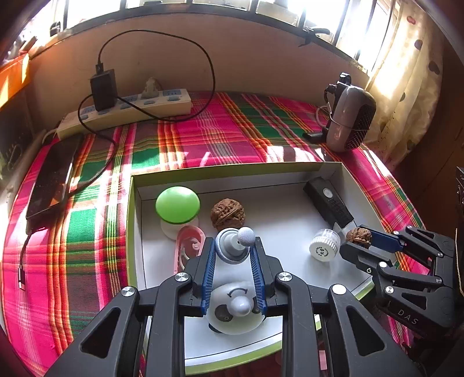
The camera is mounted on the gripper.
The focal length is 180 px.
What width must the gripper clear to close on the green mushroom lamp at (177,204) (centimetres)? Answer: 3.3 centimetres wide.
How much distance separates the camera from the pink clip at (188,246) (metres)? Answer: The depth is 0.121 metres.
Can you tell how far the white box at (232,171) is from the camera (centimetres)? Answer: The camera is 16.0 centimetres from the white box at (232,171).
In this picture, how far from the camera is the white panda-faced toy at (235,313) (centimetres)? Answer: Roughly 9.5 centimetres from the viewpoint.
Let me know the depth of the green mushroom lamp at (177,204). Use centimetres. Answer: The green mushroom lamp at (177,204) sits about 12.6 centimetres away.
